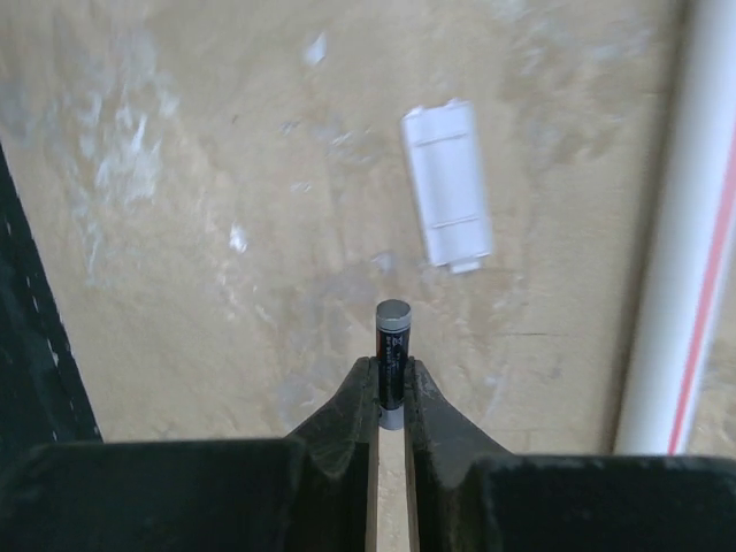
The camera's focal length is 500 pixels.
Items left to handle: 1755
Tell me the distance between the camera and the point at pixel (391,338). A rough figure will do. 128 millimeters
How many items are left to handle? 1755 items
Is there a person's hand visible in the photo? No, there isn't.
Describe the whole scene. A dark two-fingered gripper is above a worn tan surface with pale marks, and a small dark cylinder with grey ends is at its fingertips. A white rectangular piece lies on the surface nearby. A long white object with a red stripe runs along the right side, and there is a dark area on the left.
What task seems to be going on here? The gripper seems to be picking up or placing a small cylinder that looks like a battery.
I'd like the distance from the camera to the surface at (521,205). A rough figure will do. 182 millimeters
